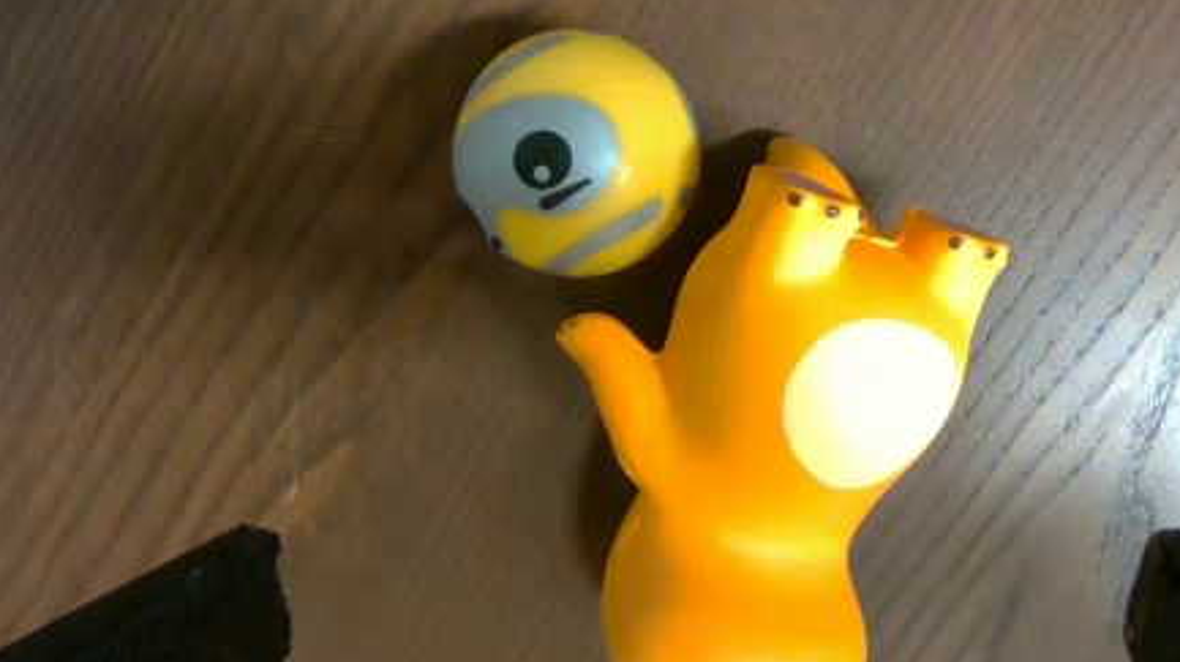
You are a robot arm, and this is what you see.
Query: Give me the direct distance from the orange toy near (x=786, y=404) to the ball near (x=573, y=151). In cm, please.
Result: approx 6.9 cm
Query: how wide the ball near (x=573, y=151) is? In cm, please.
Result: Just about 5.5 cm.
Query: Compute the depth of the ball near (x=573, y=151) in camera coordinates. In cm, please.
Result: It's 18.9 cm away.
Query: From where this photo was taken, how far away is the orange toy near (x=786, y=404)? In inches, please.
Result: Close to 7.0 in.
